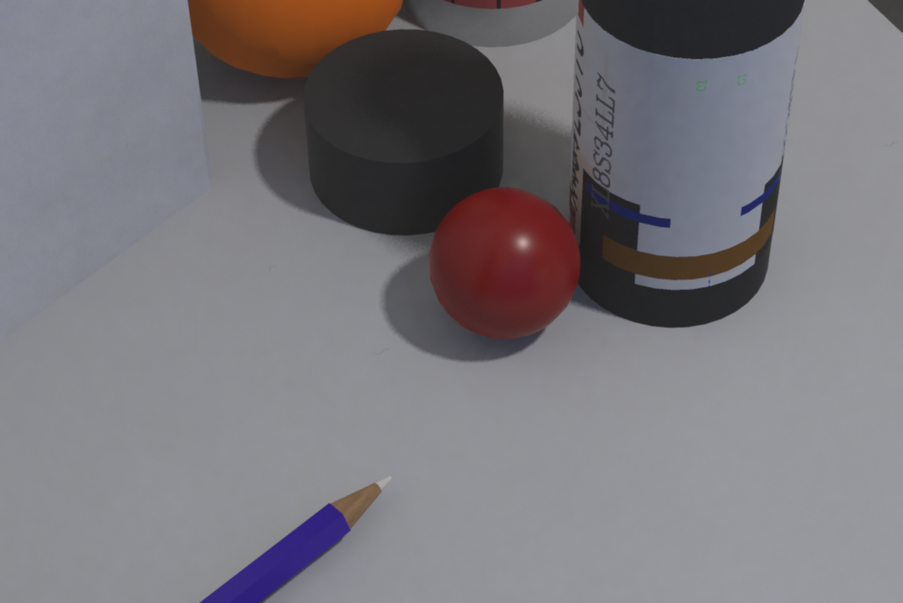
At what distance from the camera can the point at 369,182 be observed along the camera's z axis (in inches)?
22.63

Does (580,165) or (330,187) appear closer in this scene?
(580,165)

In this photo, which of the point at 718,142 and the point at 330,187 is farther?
the point at 330,187

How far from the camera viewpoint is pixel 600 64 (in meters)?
0.51

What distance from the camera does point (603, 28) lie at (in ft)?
1.65

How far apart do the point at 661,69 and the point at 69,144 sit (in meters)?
0.16

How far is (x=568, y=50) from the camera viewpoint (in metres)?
0.64

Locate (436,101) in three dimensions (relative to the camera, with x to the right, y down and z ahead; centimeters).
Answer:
(-0.4, -5.6, 58.4)

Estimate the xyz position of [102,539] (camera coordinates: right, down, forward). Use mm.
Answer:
(-86, 59, 518)

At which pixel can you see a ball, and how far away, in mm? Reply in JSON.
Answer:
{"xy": [504, 263], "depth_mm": 533}

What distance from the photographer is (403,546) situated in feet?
1.69

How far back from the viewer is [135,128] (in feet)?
1.85

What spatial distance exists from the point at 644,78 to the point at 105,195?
0.510 feet

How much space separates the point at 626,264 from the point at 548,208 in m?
0.03

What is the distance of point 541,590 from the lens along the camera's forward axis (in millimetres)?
506

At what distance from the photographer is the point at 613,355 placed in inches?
21.92

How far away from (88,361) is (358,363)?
0.07 m

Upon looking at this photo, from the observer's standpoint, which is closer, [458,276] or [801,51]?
[458,276]
